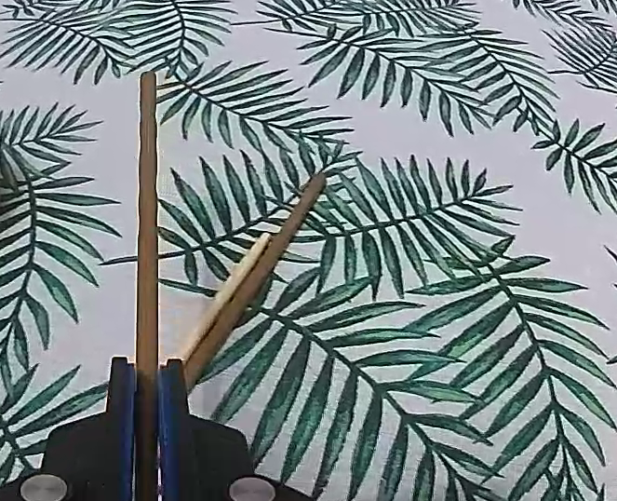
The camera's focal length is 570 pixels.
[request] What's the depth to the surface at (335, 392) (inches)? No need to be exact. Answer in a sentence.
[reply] The surface at (335, 392) has a depth from the camera of 8 in.
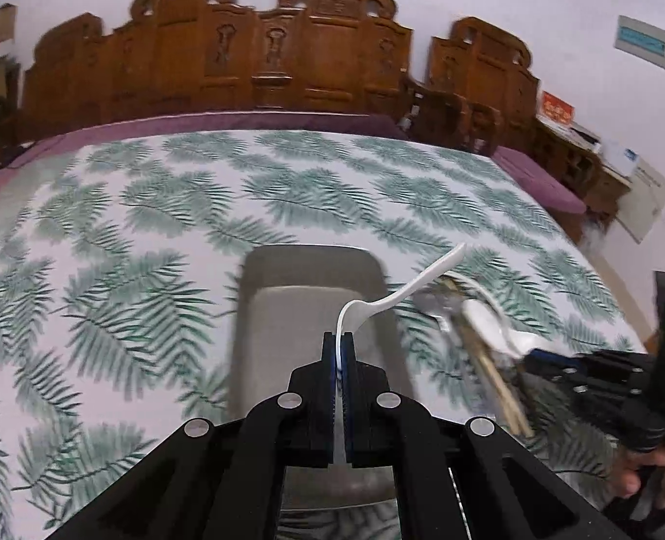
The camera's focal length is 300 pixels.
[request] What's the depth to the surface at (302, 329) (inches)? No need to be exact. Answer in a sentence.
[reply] The surface at (302, 329) has a depth from the camera of 10 in.
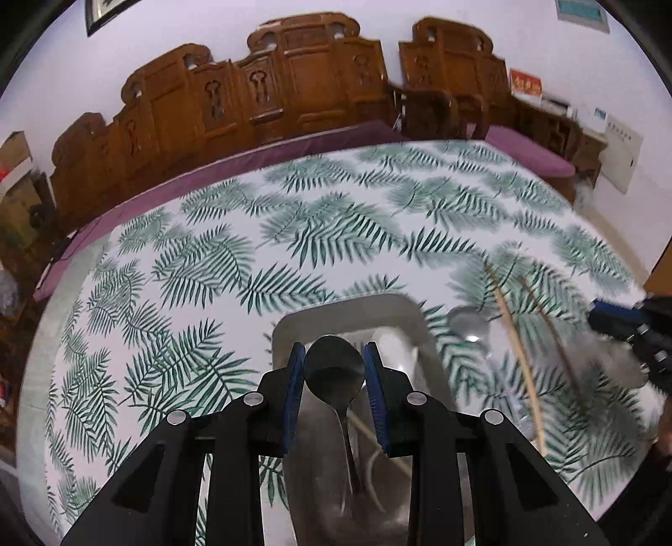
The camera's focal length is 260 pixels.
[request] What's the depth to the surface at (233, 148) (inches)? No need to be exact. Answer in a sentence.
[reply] The surface at (233, 148) has a depth from the camera of 40 in.
